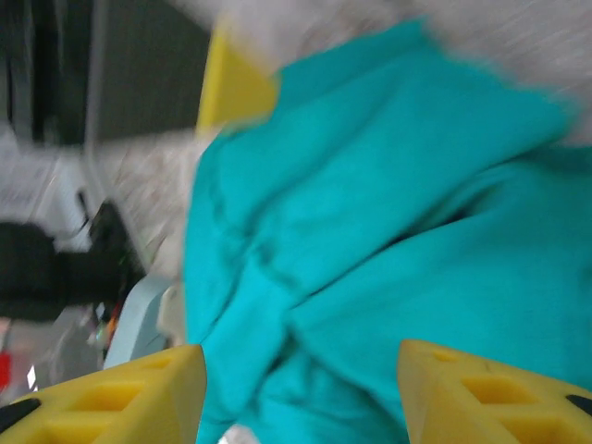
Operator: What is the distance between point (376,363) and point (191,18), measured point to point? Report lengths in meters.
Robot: approx 0.145 meters
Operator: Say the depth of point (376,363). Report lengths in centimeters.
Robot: It's 15.3 centimeters away.
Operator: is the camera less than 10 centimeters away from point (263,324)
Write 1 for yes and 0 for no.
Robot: 0
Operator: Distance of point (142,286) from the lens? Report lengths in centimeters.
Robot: Around 31.3 centimeters.
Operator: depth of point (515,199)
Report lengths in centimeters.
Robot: The camera is 14.8 centimeters from point (515,199).
